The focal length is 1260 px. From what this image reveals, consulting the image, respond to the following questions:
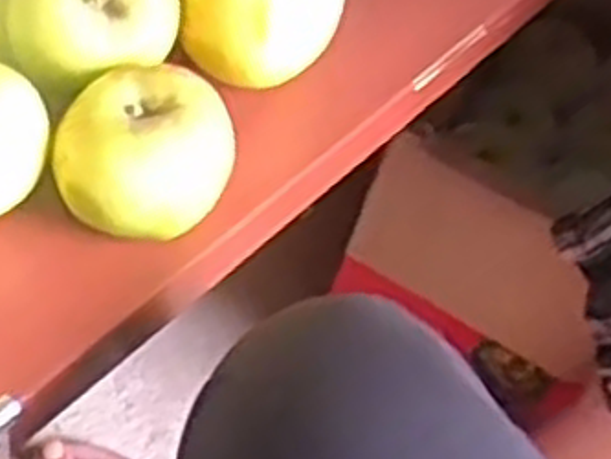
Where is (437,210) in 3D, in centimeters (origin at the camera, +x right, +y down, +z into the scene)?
(7.8, -1.2, 76.7)

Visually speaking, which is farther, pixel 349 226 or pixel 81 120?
pixel 349 226

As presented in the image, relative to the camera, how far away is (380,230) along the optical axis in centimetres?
80.7

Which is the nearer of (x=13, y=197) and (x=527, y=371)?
(x=13, y=197)

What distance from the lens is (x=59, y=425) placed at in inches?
33.92

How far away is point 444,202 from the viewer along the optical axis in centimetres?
76.1

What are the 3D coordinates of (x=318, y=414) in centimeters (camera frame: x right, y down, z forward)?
(0.3, 5.4, 37.6)

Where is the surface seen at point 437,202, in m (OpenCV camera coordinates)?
(0.078, -0.016, 0.763)

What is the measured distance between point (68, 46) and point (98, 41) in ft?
0.038

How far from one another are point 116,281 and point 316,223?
0.379 metres

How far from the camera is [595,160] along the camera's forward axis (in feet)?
3.414

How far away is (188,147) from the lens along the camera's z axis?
0.437 metres

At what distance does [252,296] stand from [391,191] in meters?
0.165

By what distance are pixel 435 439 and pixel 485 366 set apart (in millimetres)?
465

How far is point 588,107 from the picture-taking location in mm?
1051

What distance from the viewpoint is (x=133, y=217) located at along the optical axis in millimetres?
431

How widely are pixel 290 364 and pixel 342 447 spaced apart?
30mm

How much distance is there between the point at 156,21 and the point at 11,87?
0.068 meters

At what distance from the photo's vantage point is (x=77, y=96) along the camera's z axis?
17.91 inches

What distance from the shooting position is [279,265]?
0.868 metres
